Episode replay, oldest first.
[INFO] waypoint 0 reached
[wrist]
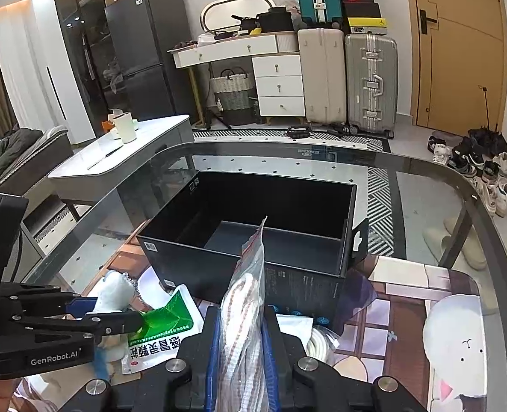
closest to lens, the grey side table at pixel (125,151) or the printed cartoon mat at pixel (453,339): the printed cartoon mat
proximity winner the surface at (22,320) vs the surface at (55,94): the surface at (22,320)
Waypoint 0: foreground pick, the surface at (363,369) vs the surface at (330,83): the surface at (363,369)
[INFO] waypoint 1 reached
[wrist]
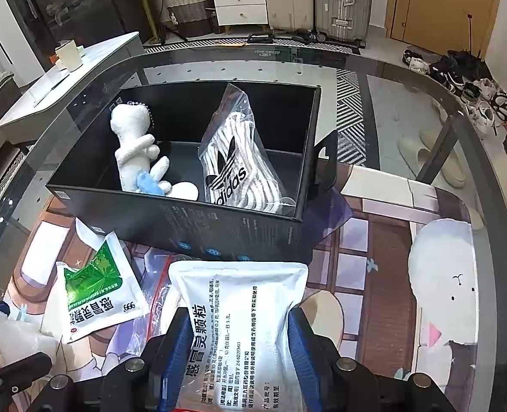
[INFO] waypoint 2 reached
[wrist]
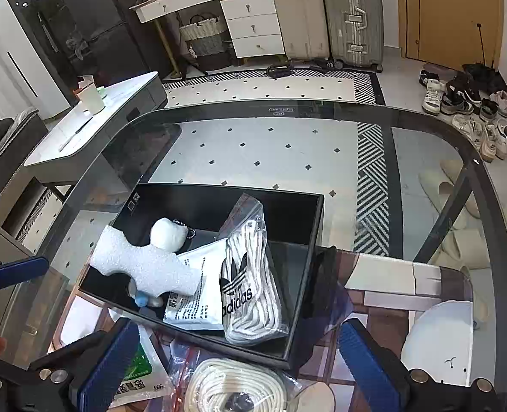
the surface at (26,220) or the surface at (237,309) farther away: the surface at (26,220)
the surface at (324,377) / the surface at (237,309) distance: 0.089 m
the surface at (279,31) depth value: 1.434 m
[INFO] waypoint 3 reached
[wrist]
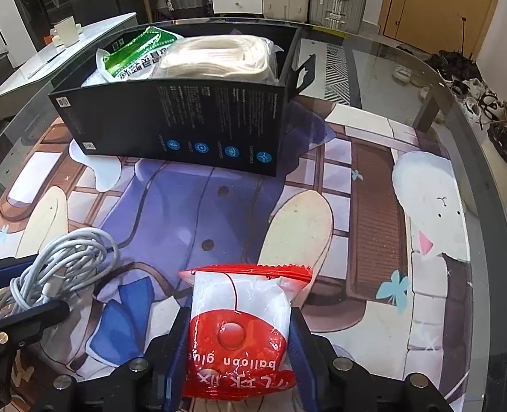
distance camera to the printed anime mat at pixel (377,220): 0.167 m
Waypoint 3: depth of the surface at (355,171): 0.190 m
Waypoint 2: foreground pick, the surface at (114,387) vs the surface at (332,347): the surface at (114,387)
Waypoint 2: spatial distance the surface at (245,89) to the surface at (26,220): 1.613 m
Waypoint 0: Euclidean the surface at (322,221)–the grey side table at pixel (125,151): 0.939 m
